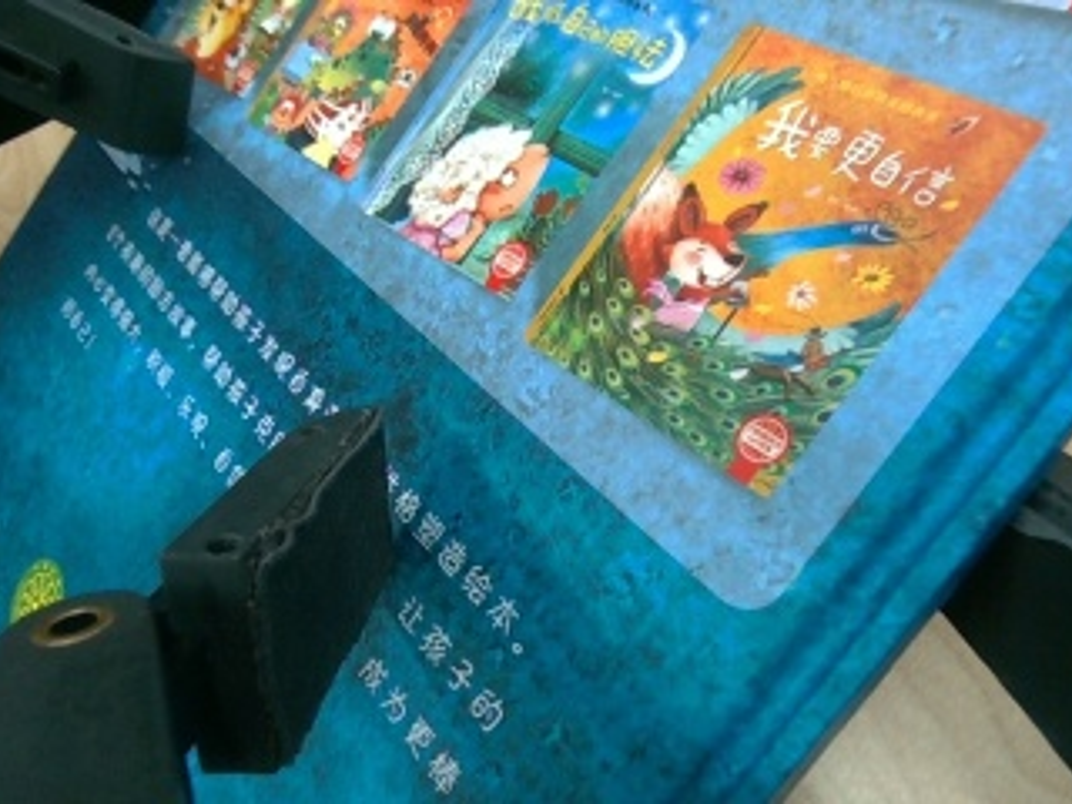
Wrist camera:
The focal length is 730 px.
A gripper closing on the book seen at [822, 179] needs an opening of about 4.3 cm.
